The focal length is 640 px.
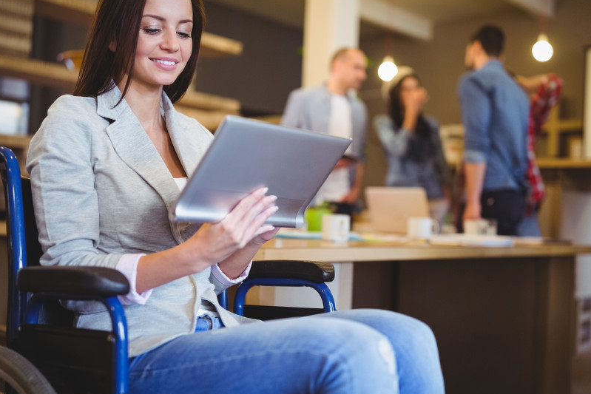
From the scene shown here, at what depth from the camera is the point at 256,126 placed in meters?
0.82

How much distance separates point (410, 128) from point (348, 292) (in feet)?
7.01

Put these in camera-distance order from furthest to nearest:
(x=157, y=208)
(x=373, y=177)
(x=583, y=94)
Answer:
(x=373, y=177) > (x=583, y=94) > (x=157, y=208)

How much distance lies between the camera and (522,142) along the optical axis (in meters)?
2.74

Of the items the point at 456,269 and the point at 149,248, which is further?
the point at 456,269

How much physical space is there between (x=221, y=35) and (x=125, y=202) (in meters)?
7.05

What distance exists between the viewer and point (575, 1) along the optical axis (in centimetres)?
715

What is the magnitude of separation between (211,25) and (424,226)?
6.12 metres

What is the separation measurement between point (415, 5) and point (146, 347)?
7.48 metres

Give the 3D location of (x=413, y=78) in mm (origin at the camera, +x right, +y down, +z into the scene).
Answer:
(672, -676, 3642)

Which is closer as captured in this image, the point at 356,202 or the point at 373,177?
the point at 356,202

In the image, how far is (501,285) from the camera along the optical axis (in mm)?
2467

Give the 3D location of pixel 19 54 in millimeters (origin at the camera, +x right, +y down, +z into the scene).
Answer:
(-1523, -788, 3533)

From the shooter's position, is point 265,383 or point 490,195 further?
point 490,195

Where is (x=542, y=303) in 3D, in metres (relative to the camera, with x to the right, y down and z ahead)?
(0.93, 0.40, 2.39)

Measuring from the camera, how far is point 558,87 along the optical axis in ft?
9.72

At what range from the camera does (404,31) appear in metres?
8.07

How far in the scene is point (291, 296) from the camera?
4.86 feet

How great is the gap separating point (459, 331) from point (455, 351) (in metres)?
0.09

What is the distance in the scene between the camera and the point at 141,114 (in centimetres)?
116

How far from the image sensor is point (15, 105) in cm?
639

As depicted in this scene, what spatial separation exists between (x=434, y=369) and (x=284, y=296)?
0.58 m

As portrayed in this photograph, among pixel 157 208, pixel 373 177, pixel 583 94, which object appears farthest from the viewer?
pixel 373 177
